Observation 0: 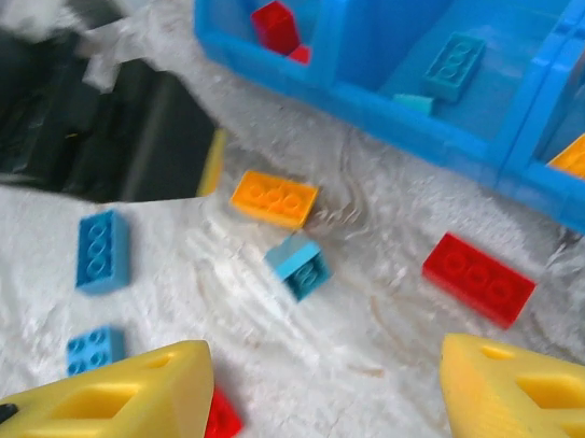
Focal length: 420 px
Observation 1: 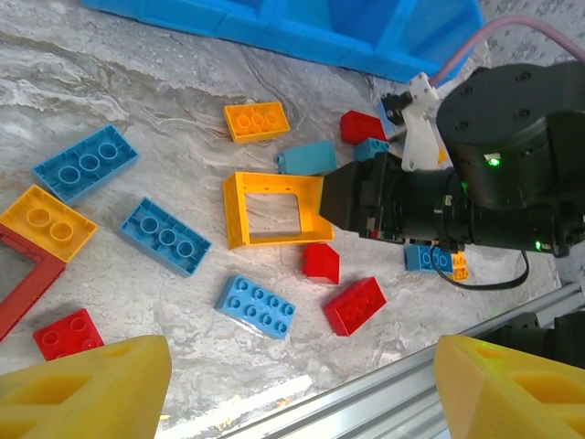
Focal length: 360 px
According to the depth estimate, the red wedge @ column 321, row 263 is 34.0 cm from the camera.
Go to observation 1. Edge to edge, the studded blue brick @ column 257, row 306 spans 3.2 cm.
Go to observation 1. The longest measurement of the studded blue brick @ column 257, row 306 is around 6.7 cm.
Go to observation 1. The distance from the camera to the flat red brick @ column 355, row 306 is 35.8 cm.
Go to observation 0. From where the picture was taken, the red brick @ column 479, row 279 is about 26.8 cm away.
